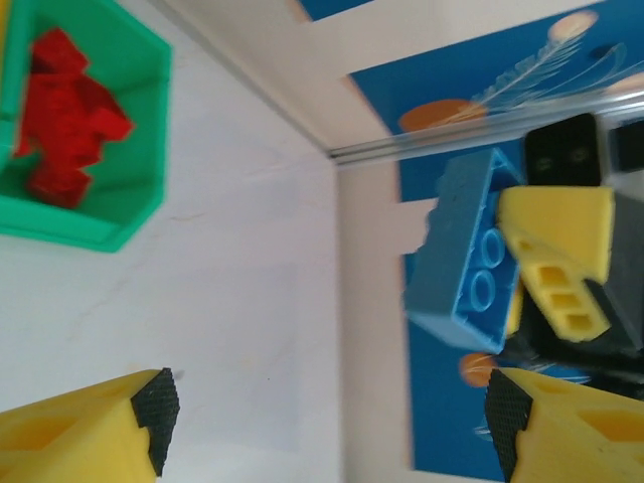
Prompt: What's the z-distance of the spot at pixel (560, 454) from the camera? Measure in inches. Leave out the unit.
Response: 2.6

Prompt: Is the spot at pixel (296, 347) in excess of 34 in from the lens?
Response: no

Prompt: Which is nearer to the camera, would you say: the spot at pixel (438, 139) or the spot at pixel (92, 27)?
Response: spot at pixel (92, 27)

